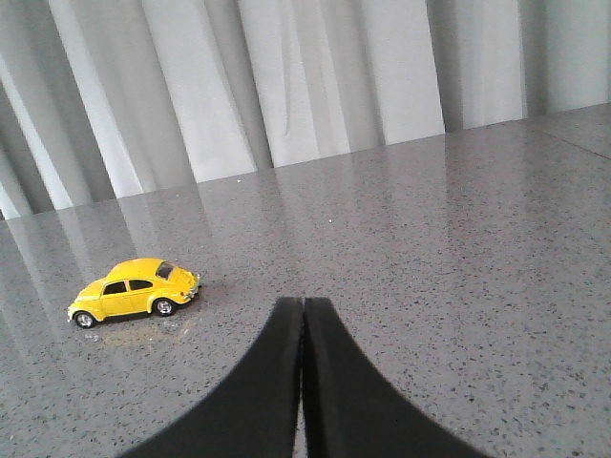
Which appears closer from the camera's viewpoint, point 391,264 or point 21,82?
point 391,264

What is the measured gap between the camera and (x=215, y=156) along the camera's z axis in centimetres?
76.5

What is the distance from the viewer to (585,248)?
354mm

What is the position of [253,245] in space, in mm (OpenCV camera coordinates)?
(-51, 29, 485)

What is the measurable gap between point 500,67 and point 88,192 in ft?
2.275

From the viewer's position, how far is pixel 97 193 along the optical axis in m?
0.813

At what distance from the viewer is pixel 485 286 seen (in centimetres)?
33.4

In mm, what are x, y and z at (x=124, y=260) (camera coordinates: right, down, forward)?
(-197, 47, 522)

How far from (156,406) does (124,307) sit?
12.5 cm

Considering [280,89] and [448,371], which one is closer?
[448,371]

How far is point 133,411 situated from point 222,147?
1.725ft

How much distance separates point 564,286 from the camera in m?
0.316

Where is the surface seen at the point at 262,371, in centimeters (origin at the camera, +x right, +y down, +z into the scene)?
(-0.7, 2.6, 7.9)

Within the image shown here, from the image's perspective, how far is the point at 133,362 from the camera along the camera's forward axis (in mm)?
336

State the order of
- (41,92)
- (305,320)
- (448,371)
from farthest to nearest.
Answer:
(41,92) → (448,371) → (305,320)

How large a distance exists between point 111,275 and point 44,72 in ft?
1.607

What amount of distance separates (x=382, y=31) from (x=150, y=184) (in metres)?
0.441

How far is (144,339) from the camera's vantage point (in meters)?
0.363

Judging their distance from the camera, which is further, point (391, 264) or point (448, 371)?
point (391, 264)

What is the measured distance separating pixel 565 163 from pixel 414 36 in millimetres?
293

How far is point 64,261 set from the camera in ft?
1.818

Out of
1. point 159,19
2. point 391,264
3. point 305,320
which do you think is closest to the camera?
point 305,320

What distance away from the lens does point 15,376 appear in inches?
13.77
